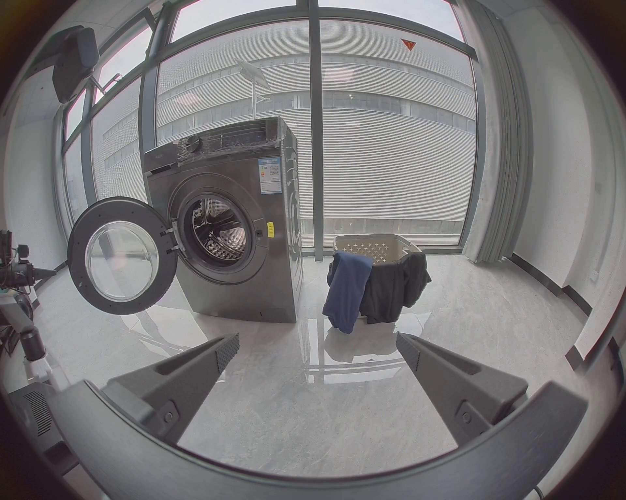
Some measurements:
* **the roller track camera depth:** Not in this picture.
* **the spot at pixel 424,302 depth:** 0.847m.
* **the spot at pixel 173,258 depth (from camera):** 0.577m.
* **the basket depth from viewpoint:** 0.883m.
